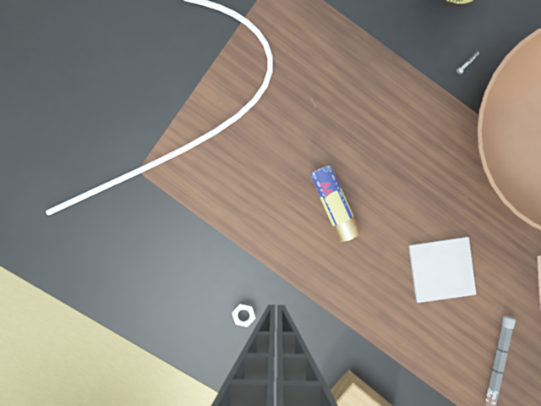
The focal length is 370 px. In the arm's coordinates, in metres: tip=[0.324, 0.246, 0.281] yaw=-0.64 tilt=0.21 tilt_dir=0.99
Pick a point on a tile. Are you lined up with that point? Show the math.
Tile: pixel (442, 269)
Where the gripper would land: (279, 240)
Offset right in the image ≈ 0.156 m
Offset up in the image ≈ -0.025 m
Image right, in the arm's axes = (cos(yaw), sin(yaw)) = (cos(-0.64), sin(-0.64)) = (0.802, -0.597)
Image up, in the arm's axes = (-sin(yaw), cos(yaw)) = (0.597, 0.802)
Move = offset right × image right + offset up × image up = 0.156 × (0.802, -0.597) + (-0.025) × (0.597, 0.802) = (0.110, -0.113) m
Goal = tip + move = (0.324, 0.246) + (0.110, -0.113) = (0.434, 0.133) m
Distance to move = √(0.110² + (-0.113)²) = 0.158 m
Lined up (within 0.02 m)? 0.158 ≥ 0.02, so no
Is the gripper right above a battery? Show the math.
Battery: pixel (335, 203)
Where the gripper would land: (279, 240)
Offset right in the image ≈ 0.050 m
Offset up in the image ≈ 0.037 m
Image right, in the arm's axes = (cos(yaw), sin(yaw)) = (cos(-0.64), sin(-0.64)) = (0.802, -0.597)
Image up, in the arm's axes = (-sin(yaw), cos(yaw)) = (0.597, 0.802)
Move = offset right × image right + offset up × image up = 0.050 × (0.802, -0.597) + 0.037 × (0.597, 0.802) = (0.062, 0.000) m
Goal = tip + move = (0.324, 0.246) + (0.062, 0.000) = (0.386, 0.246) m
Distance to move = √(0.062² + 0.000²) = 0.062 m
Lined up (within 0.02 m)? 0.062 ≥ 0.02, so no
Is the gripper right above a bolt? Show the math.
Bolt: pixel (467, 63)
Where the gripper would land: (279, 240)
Offset right in the image ≈ 0.172 m
Offset up in the image ≈ 0.168 m
Image right, in the arm's axes = (cos(yaw), sin(yaw)) = (cos(-0.64), sin(-0.64)) = (0.802, -0.597)
Image up, in the arm's axes = (-sin(yaw), cos(yaw)) = (0.597, 0.802)
Move = offset right × image right + offset up × image up = 0.172 × (0.802, -0.597) + 0.168 × (0.597, 0.802) = (0.238, 0.032) m
Goal = tip + move = (0.324, 0.246) + (0.238, 0.032) = (0.562, 0.278) m
Distance to move = √(0.238² + 0.032²) = 0.240 m
Lined up (within 0.02 m)? 0.240 ≥ 0.02, so no
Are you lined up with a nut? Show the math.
Nut: pixel (241, 320)
Where the gripper would land: (279, 240)
Offset right in the image ≈ -0.036 m
Offset up in the image ≈ -0.078 m
Image right, in the arm's axes = (cos(yaw), sin(yaw)) = (cos(-0.64), sin(-0.64)) = (0.802, -0.597)
Image up, in the arm's axes = (-sin(yaw), cos(yaw)) = (0.597, 0.802)
Move = offset right × image right + offset up × image up = -0.036 × (0.802, -0.597) + (-0.078) × (0.597, 0.802) = (-0.075, -0.041) m
Goal = tip + move = (0.324, 0.246) + (-0.075, -0.041) = (0.249, 0.205) m
Distance to move = √((-0.075)² + (-0.041)²) = 0.085 m
Lined up (within 0.02 m)? 0.085 ≥ 0.02, so no
